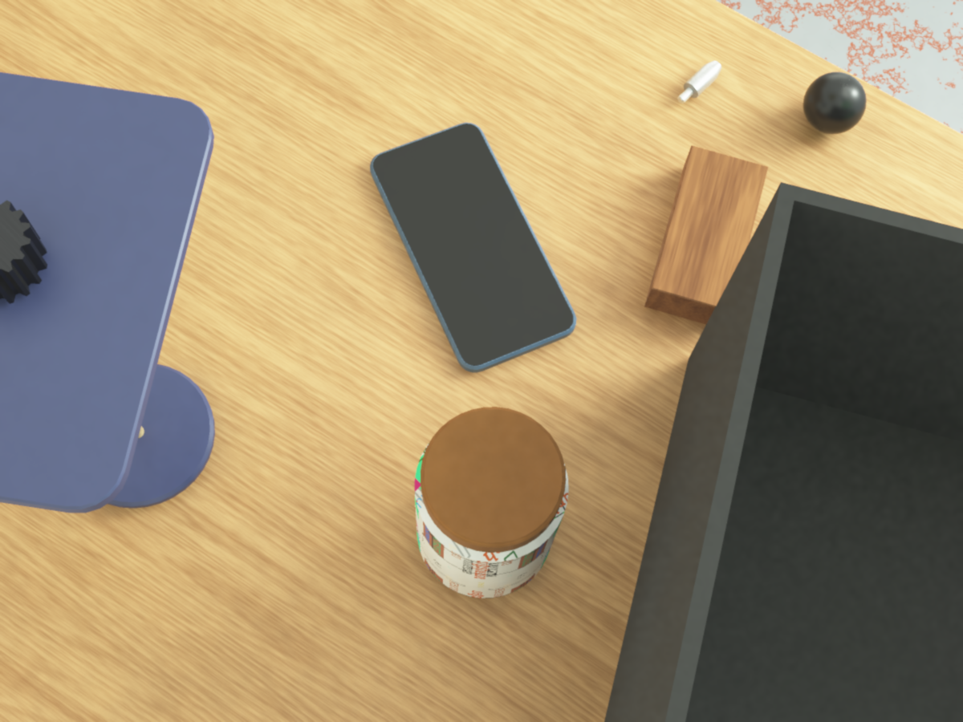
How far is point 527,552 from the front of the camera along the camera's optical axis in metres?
0.616

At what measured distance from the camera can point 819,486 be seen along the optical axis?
0.738 m

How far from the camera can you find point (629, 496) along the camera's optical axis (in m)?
0.735

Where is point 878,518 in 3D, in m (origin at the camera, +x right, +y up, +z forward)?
(0.232, -0.092, 0.732)

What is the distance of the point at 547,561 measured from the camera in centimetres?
71.9

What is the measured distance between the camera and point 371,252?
2.578ft

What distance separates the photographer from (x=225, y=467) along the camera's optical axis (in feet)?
2.404

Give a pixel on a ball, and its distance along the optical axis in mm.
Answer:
(835, 103), 795 mm

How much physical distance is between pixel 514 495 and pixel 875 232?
0.678ft

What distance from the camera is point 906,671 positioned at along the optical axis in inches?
27.61

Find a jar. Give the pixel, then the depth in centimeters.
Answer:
(489,500), 60.4 centimeters

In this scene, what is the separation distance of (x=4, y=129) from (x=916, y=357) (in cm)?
46.6

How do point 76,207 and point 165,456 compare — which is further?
point 165,456

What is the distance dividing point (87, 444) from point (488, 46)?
1.480 ft

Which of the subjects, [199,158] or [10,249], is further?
[199,158]

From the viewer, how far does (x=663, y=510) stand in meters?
0.679

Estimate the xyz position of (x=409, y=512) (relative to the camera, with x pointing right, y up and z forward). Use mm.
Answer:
(-42, -88, 727)

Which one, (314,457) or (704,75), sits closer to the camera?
(314,457)

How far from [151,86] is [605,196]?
306mm
